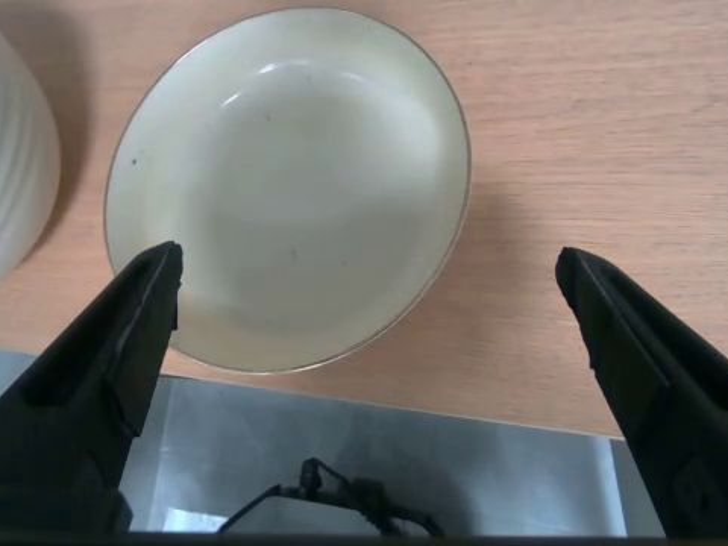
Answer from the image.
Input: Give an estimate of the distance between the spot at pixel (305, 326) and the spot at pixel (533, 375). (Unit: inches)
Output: It's about 3.2 in.
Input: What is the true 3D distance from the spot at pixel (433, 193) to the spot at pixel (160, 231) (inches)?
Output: Approximately 4.6 in.
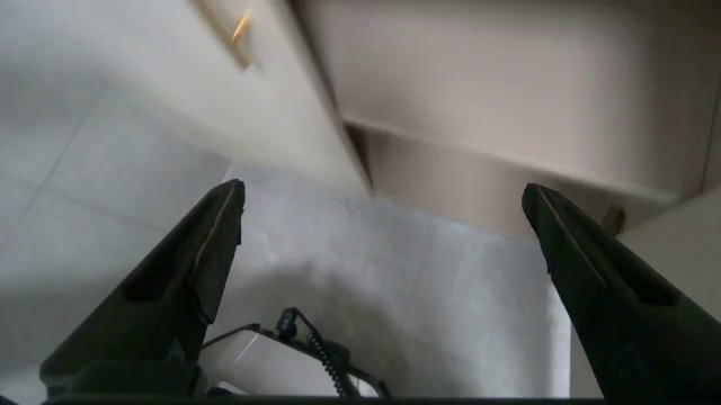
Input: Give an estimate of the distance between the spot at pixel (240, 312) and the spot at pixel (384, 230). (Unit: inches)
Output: It's about 15.3 in.
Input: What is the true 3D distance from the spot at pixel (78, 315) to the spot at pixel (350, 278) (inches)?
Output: Approximately 21.2 in.
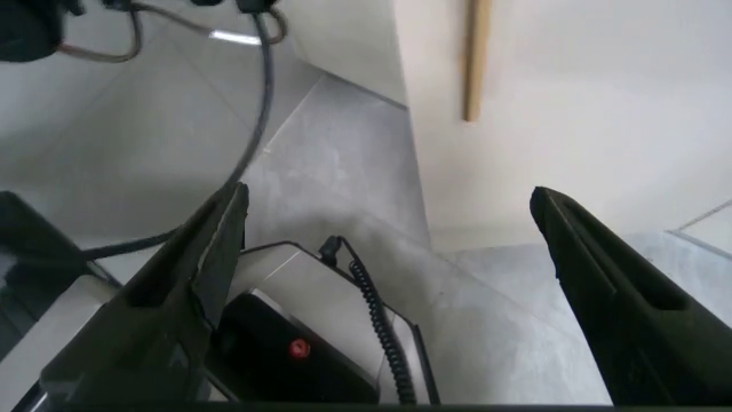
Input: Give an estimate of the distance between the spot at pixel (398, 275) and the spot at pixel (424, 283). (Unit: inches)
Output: It's about 2.2 in.
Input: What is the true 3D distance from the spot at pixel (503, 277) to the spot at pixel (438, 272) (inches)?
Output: Approximately 5.1 in.
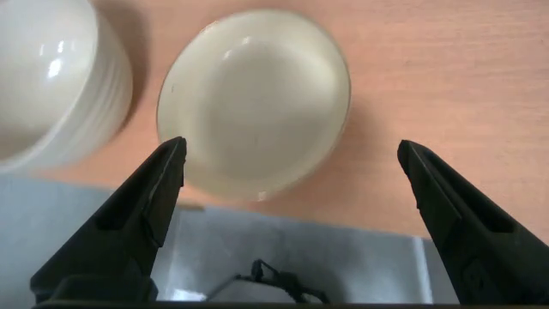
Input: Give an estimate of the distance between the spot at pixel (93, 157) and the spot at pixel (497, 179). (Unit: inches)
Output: It's about 11.8 in.
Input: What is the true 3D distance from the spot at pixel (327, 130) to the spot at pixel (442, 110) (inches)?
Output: Approximately 3.0 in.
